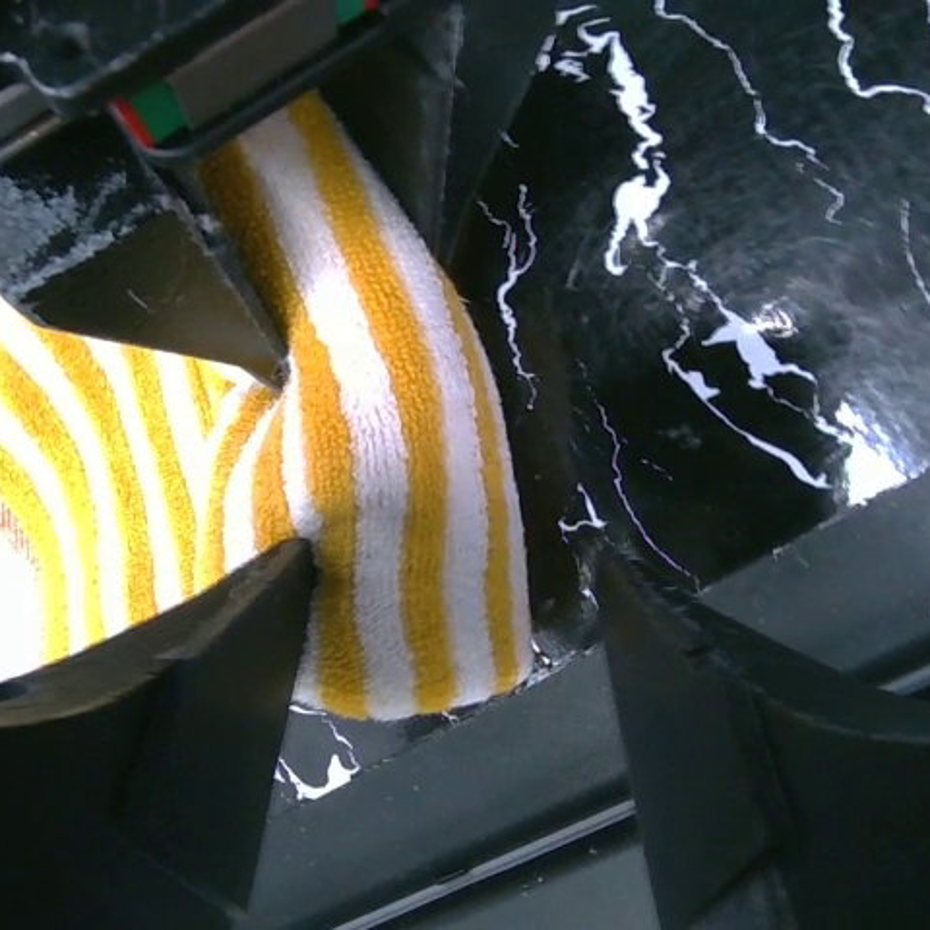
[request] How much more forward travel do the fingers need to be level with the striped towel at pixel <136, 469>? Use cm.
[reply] 3.8
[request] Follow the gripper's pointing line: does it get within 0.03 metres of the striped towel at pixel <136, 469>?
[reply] no
